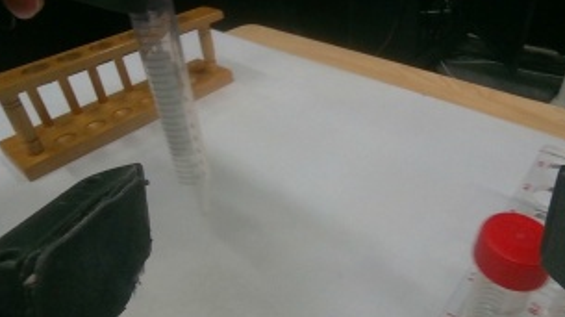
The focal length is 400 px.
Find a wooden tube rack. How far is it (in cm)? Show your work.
Position in the image: (49, 143)
Edges: (50, 56), (83, 155)
Apparent span = sqrt((83 - 50)^2 + (155 - 56)^2) = 104 px
True span: about 9.1 cm
Distance = focal length * true span / apparent span = 400 * 9.1 / 104 = 35.0 cm
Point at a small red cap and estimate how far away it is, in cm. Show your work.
Position in the image: (506, 251)
Edges: (511, 214), (511, 288)
Apparent span = 288 - 214 = 74 px
True span: about 2.1 cm
Distance = focal length * true span / apparent span = 400 * 2.1 / 74 = 11.4 cm
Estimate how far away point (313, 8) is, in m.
1.653
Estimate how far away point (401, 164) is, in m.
0.344
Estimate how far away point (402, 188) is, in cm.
31.9
